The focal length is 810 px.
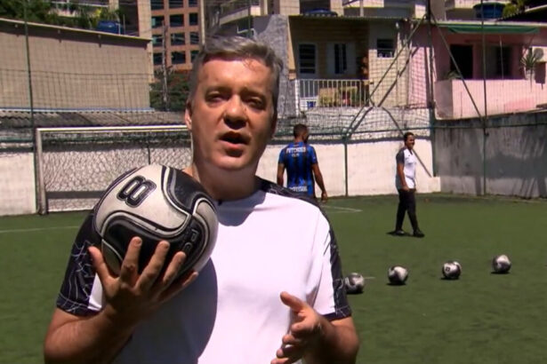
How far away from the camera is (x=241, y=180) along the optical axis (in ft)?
7.54

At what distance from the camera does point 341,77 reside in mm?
34875

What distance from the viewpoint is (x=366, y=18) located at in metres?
33.9

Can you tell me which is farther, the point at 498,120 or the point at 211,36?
the point at 498,120

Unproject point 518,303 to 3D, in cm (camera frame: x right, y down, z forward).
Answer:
(241, 119, 793)

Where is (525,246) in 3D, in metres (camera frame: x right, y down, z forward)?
(3.88, 1.00, 12.44)

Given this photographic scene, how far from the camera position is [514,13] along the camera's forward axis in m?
43.4

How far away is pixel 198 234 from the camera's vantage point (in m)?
2.11

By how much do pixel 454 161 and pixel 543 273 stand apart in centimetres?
1570

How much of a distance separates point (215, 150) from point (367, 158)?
2325 cm

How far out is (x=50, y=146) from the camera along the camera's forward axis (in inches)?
846

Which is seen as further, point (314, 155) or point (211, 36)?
point (314, 155)

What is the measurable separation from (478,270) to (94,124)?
15.8 m

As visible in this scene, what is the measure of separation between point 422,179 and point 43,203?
11838 mm

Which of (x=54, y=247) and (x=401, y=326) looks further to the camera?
(x=54, y=247)

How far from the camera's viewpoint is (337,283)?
2420 mm

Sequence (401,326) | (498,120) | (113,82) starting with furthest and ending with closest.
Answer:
(113,82) > (498,120) > (401,326)

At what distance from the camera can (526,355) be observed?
6.00 m

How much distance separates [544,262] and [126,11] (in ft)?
237

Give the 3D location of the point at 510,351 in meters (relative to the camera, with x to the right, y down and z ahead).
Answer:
(1.81, 1.29, 6.14)

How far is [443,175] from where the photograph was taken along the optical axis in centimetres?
2575

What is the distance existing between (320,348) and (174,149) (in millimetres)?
21197

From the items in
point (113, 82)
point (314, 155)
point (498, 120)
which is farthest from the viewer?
point (113, 82)
